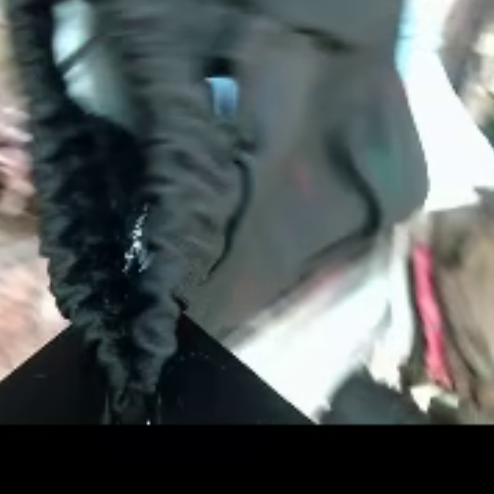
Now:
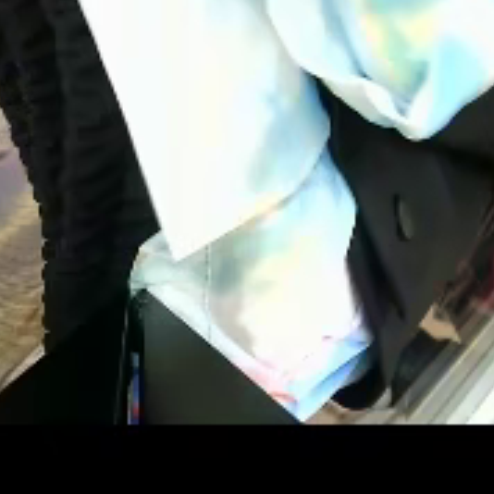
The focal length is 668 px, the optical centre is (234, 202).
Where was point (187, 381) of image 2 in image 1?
on the gripper
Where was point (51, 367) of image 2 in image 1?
on the gripper
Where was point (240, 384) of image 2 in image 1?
on the gripper
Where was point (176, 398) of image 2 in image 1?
on the gripper
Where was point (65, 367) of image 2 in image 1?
on the gripper
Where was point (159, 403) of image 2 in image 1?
on the gripper
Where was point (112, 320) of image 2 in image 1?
on the gripper
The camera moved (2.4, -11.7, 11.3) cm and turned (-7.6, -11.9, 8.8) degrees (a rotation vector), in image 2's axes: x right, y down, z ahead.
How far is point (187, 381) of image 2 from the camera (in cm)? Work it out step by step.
Match in image 1: it moves with the camera, so can't triangulate
Depth: about 11.2 cm
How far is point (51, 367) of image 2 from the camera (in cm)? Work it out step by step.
Match in image 1: it moves with the camera, so can't triangulate
Depth: about 11.6 cm
